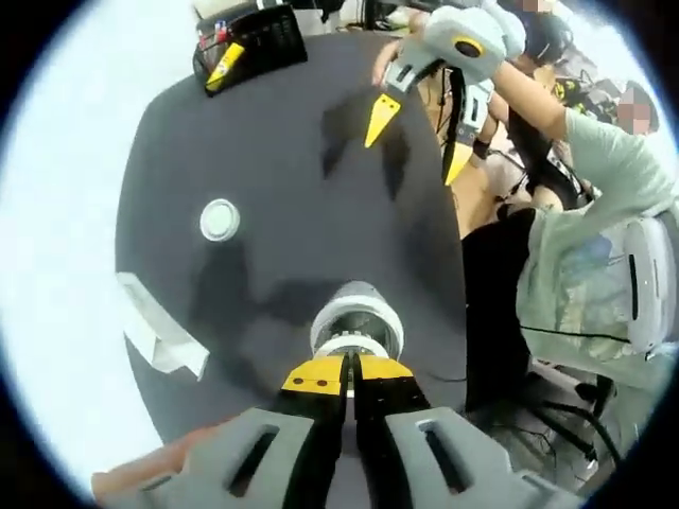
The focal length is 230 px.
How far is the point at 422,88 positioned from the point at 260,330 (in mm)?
1527

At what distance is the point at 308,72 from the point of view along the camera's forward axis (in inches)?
12.70

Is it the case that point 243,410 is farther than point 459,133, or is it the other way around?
point 243,410

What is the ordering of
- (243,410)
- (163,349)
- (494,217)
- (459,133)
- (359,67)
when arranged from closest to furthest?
1. (459,133)
2. (163,349)
3. (243,410)
4. (359,67)
5. (494,217)

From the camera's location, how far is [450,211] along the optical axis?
0.960 ft

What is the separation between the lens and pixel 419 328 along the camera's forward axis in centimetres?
28.2

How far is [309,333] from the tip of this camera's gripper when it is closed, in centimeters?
17.7

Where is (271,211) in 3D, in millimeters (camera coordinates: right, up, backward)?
(-103, 59, -301)

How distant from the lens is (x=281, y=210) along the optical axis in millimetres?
301

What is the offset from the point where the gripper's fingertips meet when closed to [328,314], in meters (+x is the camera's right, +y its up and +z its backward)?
(-0.008, 0.012, -0.015)

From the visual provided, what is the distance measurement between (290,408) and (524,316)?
0.512 m

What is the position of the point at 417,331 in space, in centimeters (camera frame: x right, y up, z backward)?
(9.9, -10.5, -28.2)

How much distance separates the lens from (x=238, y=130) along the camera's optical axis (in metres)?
0.316

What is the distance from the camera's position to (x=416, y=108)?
1.011 feet

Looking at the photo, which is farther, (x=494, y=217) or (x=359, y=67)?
(x=494, y=217)

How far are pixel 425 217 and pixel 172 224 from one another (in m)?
0.413

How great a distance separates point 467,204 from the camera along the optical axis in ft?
3.268

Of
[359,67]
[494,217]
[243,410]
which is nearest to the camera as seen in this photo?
[243,410]

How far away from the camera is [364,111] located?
310 mm

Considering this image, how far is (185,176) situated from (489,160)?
136.7cm

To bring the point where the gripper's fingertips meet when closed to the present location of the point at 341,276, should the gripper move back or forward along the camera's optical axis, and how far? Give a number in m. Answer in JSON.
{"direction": "forward", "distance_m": 0.167}

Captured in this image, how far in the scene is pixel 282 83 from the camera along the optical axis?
32.2 centimetres

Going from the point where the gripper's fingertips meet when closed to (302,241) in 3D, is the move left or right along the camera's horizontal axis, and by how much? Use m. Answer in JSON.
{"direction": "left", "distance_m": 0.053}

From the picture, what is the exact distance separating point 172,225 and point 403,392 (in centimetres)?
41.3

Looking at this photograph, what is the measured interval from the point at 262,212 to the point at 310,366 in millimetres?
257

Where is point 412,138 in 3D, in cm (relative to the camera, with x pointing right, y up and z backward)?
(10.4, 17.7, -30.3)
